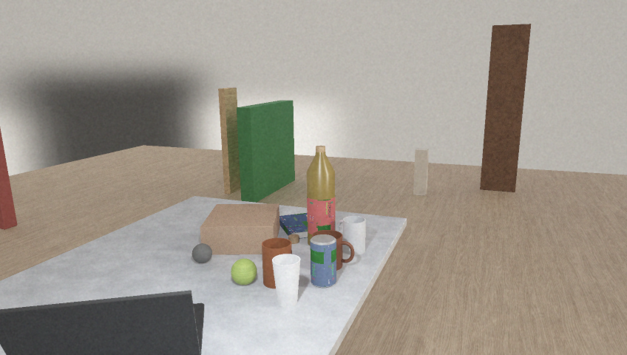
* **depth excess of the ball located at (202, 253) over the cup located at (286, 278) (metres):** 0.24
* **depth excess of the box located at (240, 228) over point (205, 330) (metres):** 0.37
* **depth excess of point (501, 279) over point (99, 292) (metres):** 1.39
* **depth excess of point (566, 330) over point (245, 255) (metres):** 0.68
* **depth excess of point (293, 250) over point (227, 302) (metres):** 0.30
